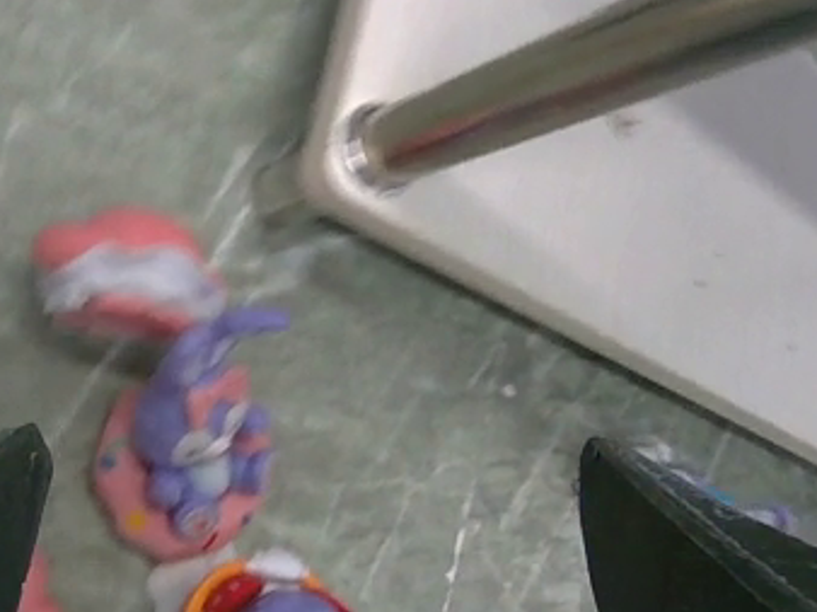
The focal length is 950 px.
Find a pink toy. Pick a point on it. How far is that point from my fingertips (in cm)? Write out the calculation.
Where the fingertips would meet: at (307, 450), depth: about 14.9 cm
Pink toy: at (124, 272), depth: about 25.9 cm
Ahead = object depth - fingertip depth = 25.9 - 14.9 = 11.0 cm
Right of the fingertips: about -5.4 cm
Down from the fingertips: about -3.6 cm
Straight-line distance = sqrt(ahead^2 + right^2 + down^2) = sqrt(11.0^2 + (-5.4)^2 + (-3.6)^2) = 12.8 cm
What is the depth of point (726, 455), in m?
0.515
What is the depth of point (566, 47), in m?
0.232
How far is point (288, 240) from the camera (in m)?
0.360
